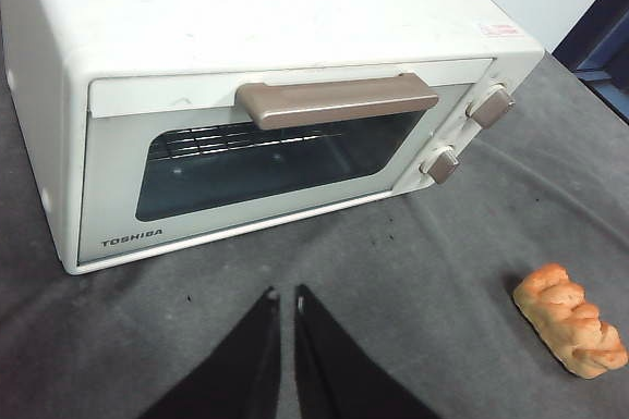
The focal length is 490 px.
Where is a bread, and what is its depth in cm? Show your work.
Location: (569, 320)
Edges: (546, 345), (594, 305)
Span in the image = √((594 - 546)² + (345 - 305)²) = 62 px
Real span ≈ 5.6 cm
Distance from the camera = focal length · real span / span in the image = 490 · 5.6 / 62 = 44.3 cm
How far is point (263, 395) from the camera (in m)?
0.09
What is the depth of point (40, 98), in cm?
28.9
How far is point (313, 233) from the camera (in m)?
0.47
